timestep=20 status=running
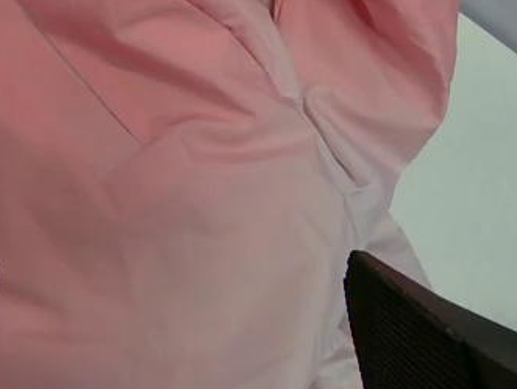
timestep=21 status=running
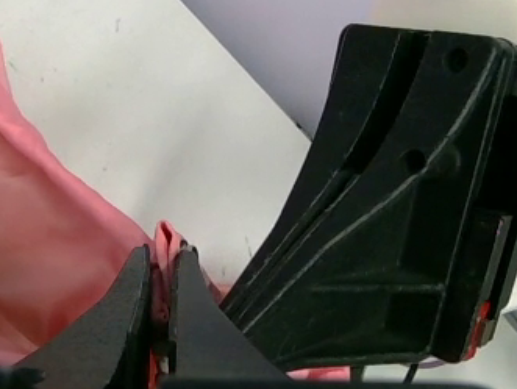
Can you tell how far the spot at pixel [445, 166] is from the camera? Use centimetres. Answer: The camera depth at the spot at pixel [445, 166] is 18.4 cm.
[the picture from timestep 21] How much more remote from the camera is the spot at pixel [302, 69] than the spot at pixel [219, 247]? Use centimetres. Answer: Subtracting the depth of the spot at pixel [219, 247] from that of the spot at pixel [302, 69] gives 17.4 cm.
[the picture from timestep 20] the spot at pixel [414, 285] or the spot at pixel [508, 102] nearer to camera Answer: Of the two, the spot at pixel [414, 285] and the spot at pixel [508, 102], the one nearest the camera is the spot at pixel [414, 285].
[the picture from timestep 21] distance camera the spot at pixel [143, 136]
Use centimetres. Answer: From where the picture was taken, the spot at pixel [143, 136] is about 60.0 cm away.
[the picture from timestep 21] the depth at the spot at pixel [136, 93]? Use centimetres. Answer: The distance from the camera to the spot at pixel [136, 93] comes out to 61.7 cm.
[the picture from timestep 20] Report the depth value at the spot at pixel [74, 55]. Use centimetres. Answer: The distance from the camera to the spot at pixel [74, 55] comes out to 33.3 cm.
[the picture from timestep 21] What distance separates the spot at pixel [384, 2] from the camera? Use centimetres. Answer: Looking through the camera, the spot at pixel [384, 2] is about 21.8 cm away.
